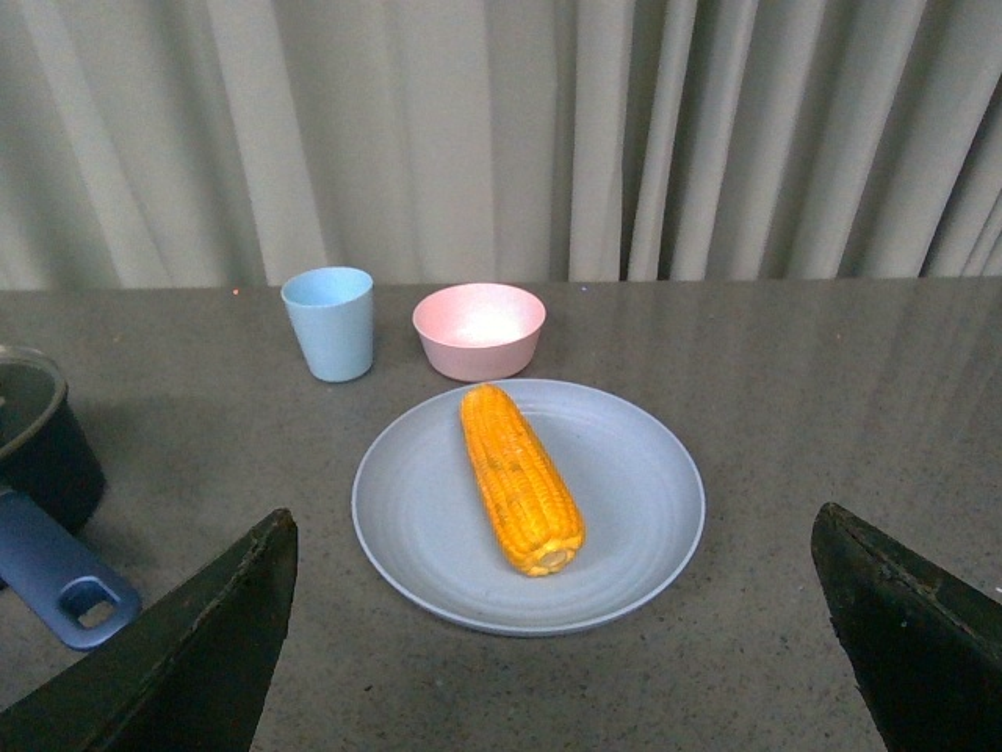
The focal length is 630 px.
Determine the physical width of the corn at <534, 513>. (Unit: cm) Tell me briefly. Edge to edge, the corn at <534, 513> spans 4.9 centimetres.
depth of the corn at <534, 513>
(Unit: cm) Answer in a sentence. The z-distance from the camera to the corn at <534, 513> is 35.6 centimetres.
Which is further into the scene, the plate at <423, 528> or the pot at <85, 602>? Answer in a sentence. Ranking the plate at <423, 528> and the pot at <85, 602> by depth, the farther comes out as the plate.
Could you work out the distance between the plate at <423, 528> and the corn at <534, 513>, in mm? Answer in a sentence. A string stretched from the plate at <423, 528> to the corn at <534, 513> would measure 83 millimetres.
